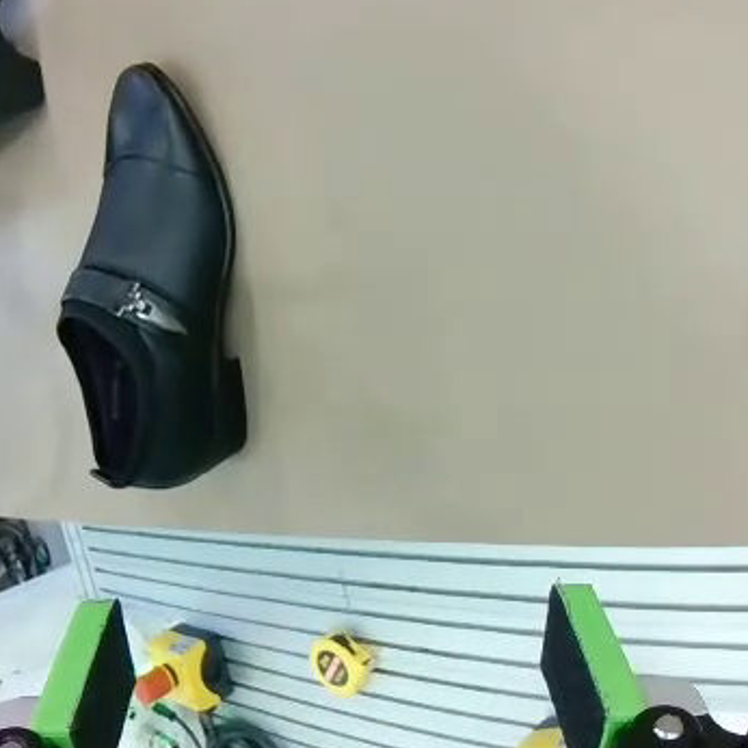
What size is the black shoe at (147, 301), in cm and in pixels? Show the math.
True size: about 27.4 cm
Edge pixels: (132, 68), (159, 487)
Size in the image = sqrt((159 - 132)^2 + (487 - 68)^2) = 420 px
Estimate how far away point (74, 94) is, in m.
0.572
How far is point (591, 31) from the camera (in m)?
0.315
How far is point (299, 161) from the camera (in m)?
0.445
